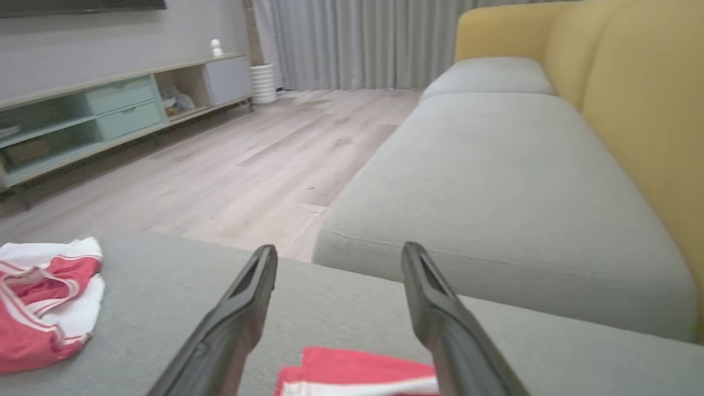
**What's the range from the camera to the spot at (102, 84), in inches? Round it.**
69 inches

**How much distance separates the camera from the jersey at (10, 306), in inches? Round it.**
12 inches

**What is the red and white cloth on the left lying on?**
It is lying on the grey sofa seat.

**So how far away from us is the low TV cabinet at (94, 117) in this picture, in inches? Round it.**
69 inches

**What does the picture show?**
A gripper reaches over a grey sofa with red and white cloth items on it, in a living room with a low cabinet and grey curtains.

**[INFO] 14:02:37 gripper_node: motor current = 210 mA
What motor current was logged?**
The logged motor current was 210 mA.

